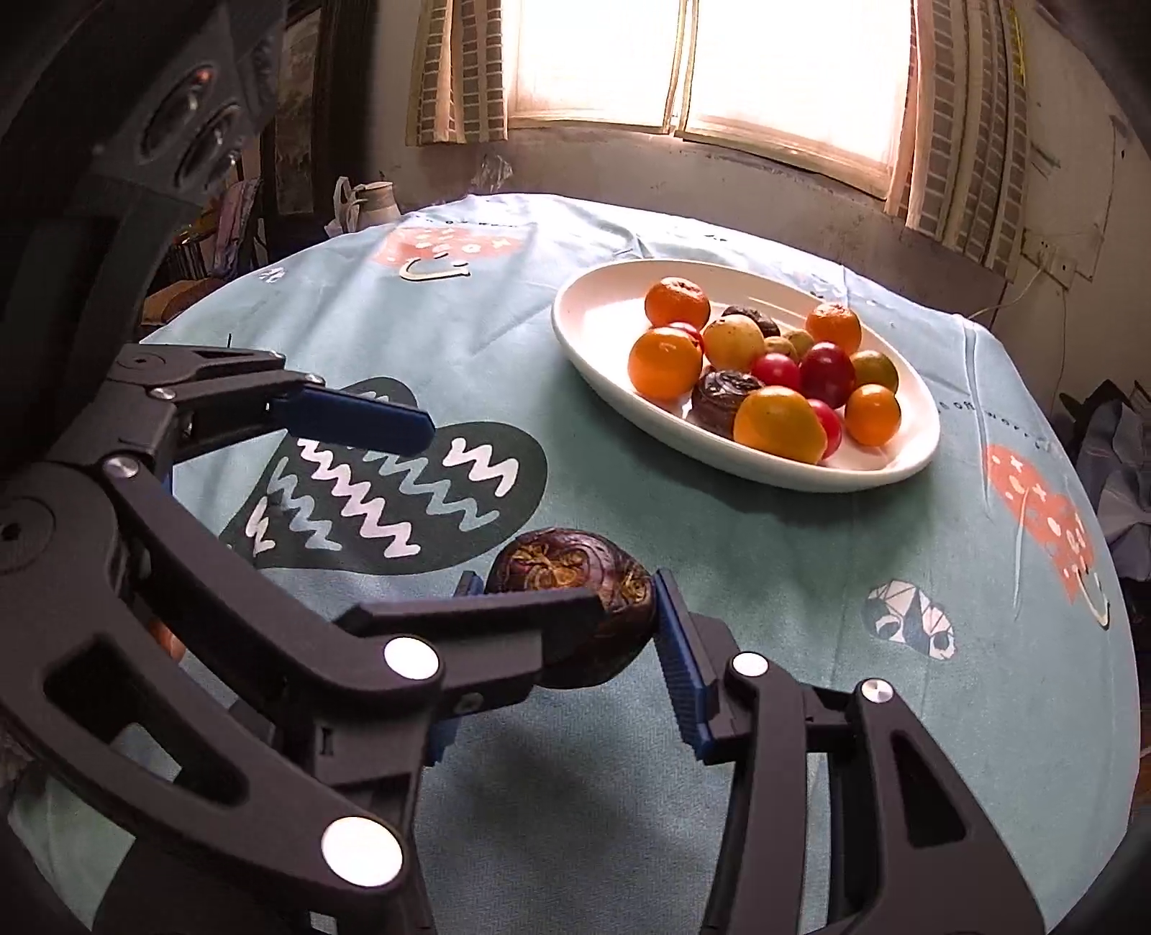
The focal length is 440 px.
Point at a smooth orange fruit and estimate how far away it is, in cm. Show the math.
Position in the image: (665, 362)
Edges: (630, 355), (700, 373)
Apparent size = √((700 - 630)² + (373 - 355)²) = 72 px
Physical size ≈ 3.6 cm
Depth = focal length · physical size / apparent size = 440 · 3.6 / 72 = 22.0 cm
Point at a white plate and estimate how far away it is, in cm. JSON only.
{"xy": [597, 313], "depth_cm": 28.3}
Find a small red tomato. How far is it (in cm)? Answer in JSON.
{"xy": [773, 368], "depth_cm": 21.7}
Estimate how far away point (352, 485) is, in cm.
18.2
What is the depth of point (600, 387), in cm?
19.3
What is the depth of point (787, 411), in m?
0.168
